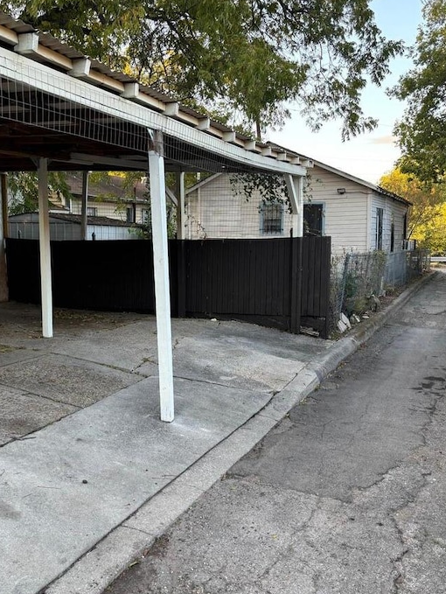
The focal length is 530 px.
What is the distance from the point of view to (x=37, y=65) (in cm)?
346

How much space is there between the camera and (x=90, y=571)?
2.82 meters

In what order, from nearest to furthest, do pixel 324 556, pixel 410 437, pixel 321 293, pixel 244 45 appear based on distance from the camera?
pixel 324 556 → pixel 410 437 → pixel 321 293 → pixel 244 45

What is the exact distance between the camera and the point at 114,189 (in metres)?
30.8

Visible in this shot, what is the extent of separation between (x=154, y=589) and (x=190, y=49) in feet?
37.4

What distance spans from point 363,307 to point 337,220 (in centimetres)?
707

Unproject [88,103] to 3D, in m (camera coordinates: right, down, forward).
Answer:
(-1.00, -1.44, 3.98)

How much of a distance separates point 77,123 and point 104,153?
269cm

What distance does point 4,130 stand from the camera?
5.91m

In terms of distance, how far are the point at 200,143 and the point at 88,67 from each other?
77.3 inches

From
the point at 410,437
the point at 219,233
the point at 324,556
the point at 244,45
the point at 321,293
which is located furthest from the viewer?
the point at 219,233

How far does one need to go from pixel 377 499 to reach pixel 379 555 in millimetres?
718

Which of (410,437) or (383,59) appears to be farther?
(383,59)

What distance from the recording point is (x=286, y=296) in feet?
30.5

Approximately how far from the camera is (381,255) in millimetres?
14524

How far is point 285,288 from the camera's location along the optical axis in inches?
366

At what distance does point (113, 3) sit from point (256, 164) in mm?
3825

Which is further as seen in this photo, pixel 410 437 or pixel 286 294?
pixel 286 294

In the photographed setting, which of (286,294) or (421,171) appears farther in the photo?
(421,171)

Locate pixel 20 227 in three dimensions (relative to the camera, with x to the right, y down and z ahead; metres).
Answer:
(-6.17, -2.13, 16.16)

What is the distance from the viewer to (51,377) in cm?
580

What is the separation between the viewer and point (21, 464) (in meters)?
3.82

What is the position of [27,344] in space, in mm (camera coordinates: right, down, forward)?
(-2713, 656, 7329)
